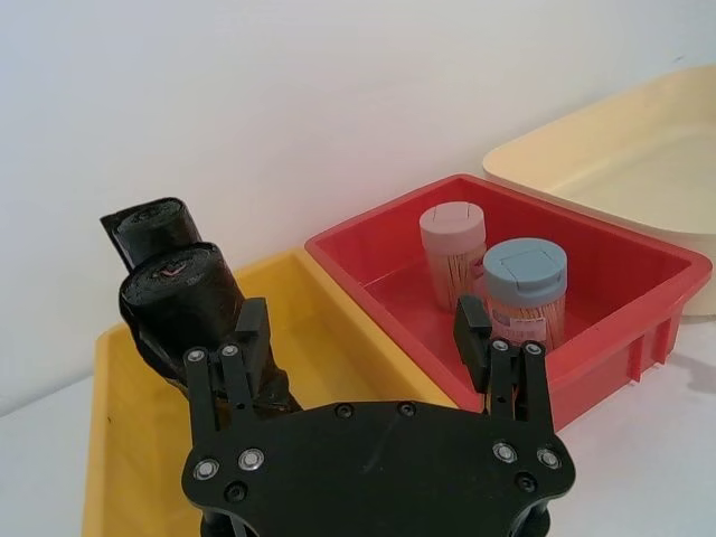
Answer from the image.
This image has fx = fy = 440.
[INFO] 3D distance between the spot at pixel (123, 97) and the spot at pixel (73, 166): 6.5 centimetres.
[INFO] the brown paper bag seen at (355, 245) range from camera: Not in this picture.
